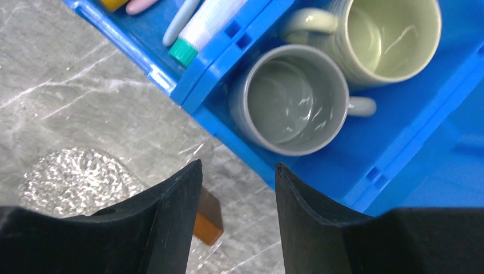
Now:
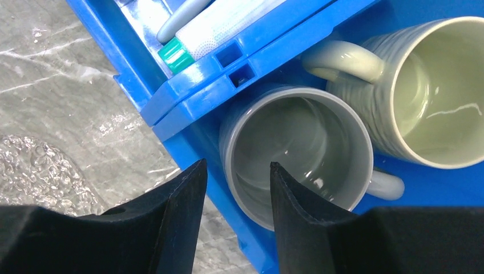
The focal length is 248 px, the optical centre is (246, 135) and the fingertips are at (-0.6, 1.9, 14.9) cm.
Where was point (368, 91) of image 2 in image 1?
[331, 40]
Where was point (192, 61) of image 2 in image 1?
[196, 52]
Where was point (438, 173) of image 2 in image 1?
[400, 86]
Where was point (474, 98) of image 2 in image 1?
[409, 23]
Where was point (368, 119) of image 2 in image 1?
[336, 60]
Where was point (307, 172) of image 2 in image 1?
[306, 117]
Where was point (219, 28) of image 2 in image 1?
[211, 22]
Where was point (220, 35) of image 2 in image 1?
[213, 28]
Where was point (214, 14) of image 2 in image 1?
[205, 13]
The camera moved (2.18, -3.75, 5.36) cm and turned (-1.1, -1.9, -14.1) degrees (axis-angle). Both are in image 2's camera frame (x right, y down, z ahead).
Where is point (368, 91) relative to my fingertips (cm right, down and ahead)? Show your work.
In image 1: (331, 40)
Lens distortion: small
With the camera's turn undone = (331, 40) rotated by (1.1, 1.9, 14.1) degrees = (363, 58)
Shift in y = 58 - 91 = -33 px
Pixels from centre = 58 - 135 = -77 px
Depth = (focal length * move down - pixels from centre * move ahead) / shift = (248 * (-3.75) - (-77) * 5.36) / (-33) = (-930 - (-412.72)) / (-33) = -517.28 / (-33) = 15.7 cm
Right of the camera = (x - centre x) * depth / focal length = (368 - 246) * 15.7 / 248 = 7.7 cm
Down from the camera = (y - centre y) * depth / focal length = (91 - 135) * 15.7 / 248 = -2.8 cm
From the fingertips = (right, down, depth) - fingertips = (7.7, -2.8, 15.7) - (-0.6, 1.9, 14.9) = (8.3, -4.7, 0.8) cm
Would closing now pinch that exact spot? no
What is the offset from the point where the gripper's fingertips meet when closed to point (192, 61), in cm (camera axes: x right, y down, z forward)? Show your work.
In image 1: (196, 52)
Lens distortion: small
With the camera's turn undone = (196, 52) rotated by (1.1, 1.9, 14.1) degrees = (226, 38)
Shift in x = 226 - 192 = 34 px
Pixels from centre = 226 - 246 = -20 px
Depth = (focal length * move right - pixels from centre * move ahead) / shift = (248 * 2.18 - (-20) * 5.36) / 34 = (540.64 - (-107.2)) / 34 = 647.84 / 34 = 19.1 cm
Right of the camera = (x - centre x) * depth / focal length = (192 - 246) * 19.1 / 248 = -4.2 cm
Down from the camera = (y - centre y) * depth / focal length = (61 - 135) * 19.1 / 248 = -5.7 cm
From the fingertips = (right, down, depth) - fingertips = (-4.2, -5.7, 19.1) - (-0.6, 1.9, 14.9) = (-3.6, -7.6, 4.2) cm
Would closing now pinch that exact spot? no
